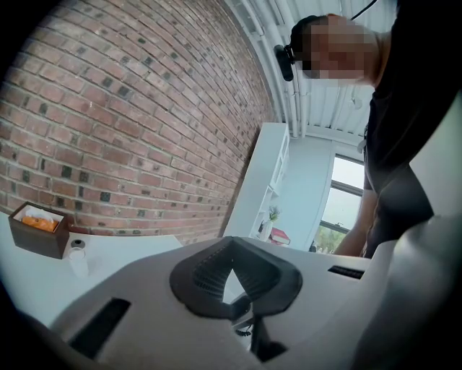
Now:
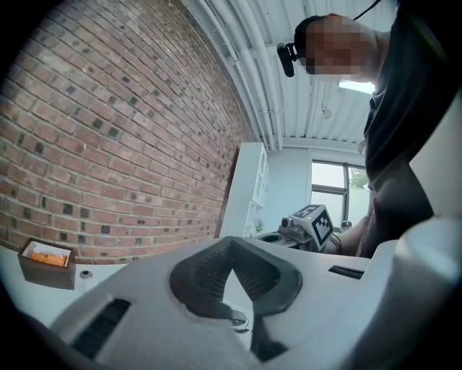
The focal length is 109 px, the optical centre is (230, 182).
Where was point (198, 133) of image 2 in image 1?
[218, 103]
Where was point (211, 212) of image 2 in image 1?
[223, 192]
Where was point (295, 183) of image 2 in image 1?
[314, 175]
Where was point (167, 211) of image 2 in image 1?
[176, 184]
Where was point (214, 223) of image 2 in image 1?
[226, 205]
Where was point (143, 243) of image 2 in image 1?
[146, 216]
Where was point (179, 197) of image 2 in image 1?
[191, 170]
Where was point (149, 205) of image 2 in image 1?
[156, 174]
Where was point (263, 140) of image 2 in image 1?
[286, 124]
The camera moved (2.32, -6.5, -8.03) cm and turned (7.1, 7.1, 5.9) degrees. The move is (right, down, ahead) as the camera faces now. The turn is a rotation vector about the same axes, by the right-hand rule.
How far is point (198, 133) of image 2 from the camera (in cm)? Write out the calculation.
Same point in image 1: (218, 103)
Lens distortion: too large to triangulate
Depth by eye ≈ 75.4 cm
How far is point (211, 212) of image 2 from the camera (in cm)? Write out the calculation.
Same point in image 1: (223, 192)
Lens distortion: small
With the camera's turn undone = (223, 192) rotated by (-7.1, -7.1, -5.9) degrees = (211, 208)
Disparity in y = 208 - 212 = -4 px, too small to triangulate
Depth by eye ≈ 101.3 cm
